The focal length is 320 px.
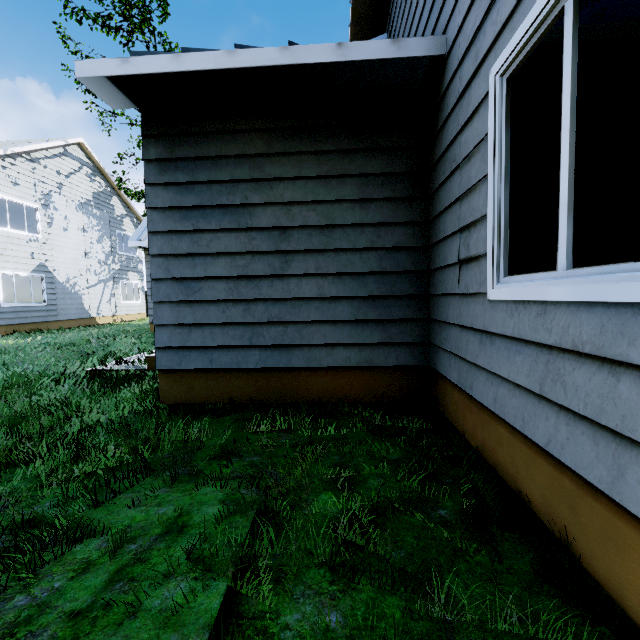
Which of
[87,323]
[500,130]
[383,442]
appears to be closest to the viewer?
[500,130]

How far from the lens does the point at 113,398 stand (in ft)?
13.1

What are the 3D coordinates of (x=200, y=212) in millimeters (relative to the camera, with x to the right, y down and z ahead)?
(-1271, -1144, 3404)

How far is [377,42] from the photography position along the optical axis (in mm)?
2740

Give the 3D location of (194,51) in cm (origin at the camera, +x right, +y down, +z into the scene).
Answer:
(-121, -259, 308)

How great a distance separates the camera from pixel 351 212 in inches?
131

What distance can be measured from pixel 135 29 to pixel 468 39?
1657 cm

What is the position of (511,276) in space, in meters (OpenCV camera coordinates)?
(1.13, -0.26, 1.89)

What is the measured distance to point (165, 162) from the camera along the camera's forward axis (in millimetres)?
3387

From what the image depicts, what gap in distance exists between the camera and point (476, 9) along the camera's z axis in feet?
7.03

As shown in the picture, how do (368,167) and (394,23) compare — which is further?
(394,23)

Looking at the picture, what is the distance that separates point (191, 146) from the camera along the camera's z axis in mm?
3354

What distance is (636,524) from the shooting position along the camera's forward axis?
109cm

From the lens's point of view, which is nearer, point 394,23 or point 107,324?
point 394,23

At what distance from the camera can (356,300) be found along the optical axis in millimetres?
3391

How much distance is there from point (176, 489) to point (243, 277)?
6.80 feet

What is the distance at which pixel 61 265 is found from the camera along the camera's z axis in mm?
15289

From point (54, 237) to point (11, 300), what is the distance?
366 centimetres

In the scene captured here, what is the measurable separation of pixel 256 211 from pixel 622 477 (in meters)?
3.31

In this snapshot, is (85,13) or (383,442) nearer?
(383,442)

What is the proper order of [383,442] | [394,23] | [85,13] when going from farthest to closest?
1. [85,13]
2. [394,23]
3. [383,442]

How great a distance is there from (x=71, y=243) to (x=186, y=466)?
18.3 m

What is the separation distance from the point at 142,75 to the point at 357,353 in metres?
3.30
